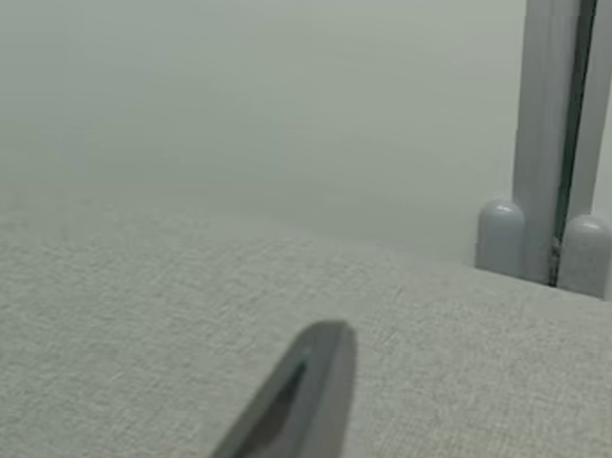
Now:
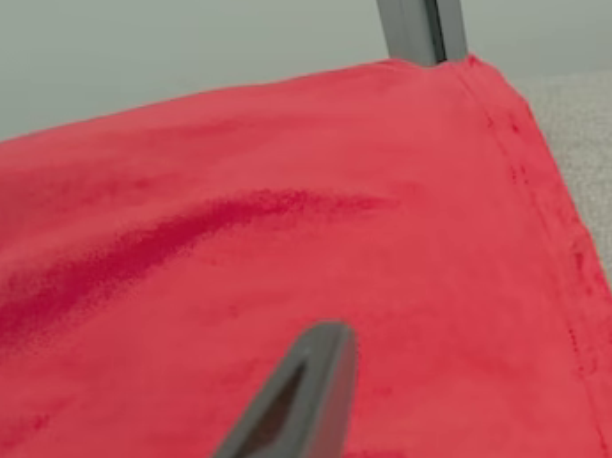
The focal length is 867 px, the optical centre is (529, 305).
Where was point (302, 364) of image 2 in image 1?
on the gripper
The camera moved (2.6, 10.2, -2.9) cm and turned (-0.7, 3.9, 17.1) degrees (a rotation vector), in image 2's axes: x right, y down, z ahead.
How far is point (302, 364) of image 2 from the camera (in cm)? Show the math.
Same point in image 1: it moves with the camera, so can't triangulate
Depth: about 9.5 cm
